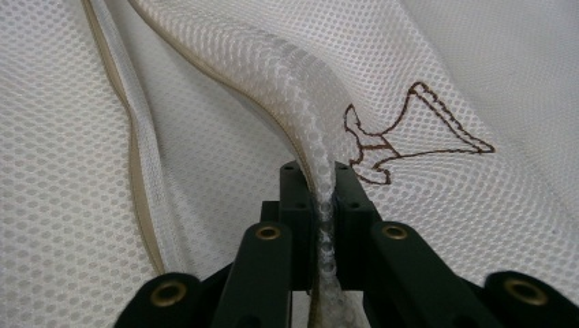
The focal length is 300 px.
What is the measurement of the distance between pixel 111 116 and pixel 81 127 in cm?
1.6

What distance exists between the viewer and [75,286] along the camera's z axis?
4.48 inches

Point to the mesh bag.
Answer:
(301, 103)

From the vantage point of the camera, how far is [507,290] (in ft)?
0.179

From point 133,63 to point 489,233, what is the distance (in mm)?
207

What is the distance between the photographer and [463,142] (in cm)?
17.8

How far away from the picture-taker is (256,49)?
0.103 m

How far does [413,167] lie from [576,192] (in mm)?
125

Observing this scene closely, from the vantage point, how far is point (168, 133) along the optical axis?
0.475ft

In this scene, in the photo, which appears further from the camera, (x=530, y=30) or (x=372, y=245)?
(x=530, y=30)

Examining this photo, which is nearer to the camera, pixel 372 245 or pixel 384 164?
pixel 372 245

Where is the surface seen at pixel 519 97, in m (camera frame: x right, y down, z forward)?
(0.173, -0.050, 0.221)

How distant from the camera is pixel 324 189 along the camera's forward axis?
0.088 m

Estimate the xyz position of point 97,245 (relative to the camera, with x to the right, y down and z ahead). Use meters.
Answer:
(-0.078, 0.033, 0.119)

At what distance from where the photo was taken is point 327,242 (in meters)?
0.084

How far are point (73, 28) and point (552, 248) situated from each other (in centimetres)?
26.3

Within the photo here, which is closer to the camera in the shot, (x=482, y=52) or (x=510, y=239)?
(x=510, y=239)

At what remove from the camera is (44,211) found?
12.1 centimetres
